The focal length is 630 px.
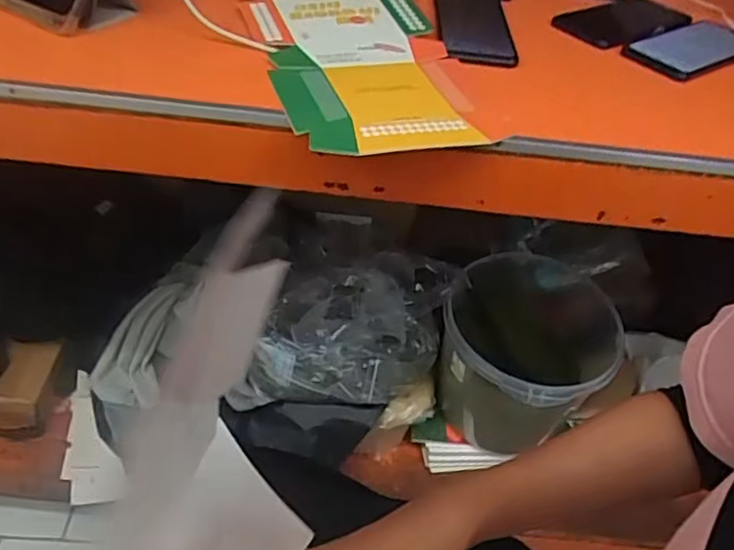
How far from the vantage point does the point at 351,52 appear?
1.844ft

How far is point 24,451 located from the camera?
0.94m

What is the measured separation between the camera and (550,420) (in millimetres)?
1002

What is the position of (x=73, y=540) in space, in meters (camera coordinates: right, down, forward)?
(-0.474, 0.429, 1.009)

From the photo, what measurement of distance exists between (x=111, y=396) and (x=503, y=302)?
678 millimetres

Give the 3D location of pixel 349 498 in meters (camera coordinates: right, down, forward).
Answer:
(-0.019, 0.234, 0.665)

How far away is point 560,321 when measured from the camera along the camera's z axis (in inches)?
45.84

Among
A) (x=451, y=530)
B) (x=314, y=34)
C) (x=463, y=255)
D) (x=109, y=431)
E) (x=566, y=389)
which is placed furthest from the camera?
(x=463, y=255)

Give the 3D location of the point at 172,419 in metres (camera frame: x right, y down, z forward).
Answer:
(-0.312, 0.231, 1.008)

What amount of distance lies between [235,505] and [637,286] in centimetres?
97.4

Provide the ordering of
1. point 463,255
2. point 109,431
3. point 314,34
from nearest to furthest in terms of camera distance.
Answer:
point 314,34 < point 109,431 < point 463,255

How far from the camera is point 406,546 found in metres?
0.30

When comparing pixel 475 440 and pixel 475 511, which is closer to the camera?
pixel 475 511

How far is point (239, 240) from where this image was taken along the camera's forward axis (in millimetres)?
1035

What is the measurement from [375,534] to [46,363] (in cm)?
86.8

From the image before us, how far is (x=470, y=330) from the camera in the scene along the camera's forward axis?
1139 mm

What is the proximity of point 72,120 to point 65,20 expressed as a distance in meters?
0.13

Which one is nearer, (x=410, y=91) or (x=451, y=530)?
(x=451, y=530)

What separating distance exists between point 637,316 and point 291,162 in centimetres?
88.2

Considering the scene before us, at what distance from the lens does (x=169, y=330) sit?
101.3 centimetres

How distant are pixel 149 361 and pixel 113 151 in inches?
22.31

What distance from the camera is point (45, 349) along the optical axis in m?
1.02

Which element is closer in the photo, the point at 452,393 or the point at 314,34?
the point at 314,34
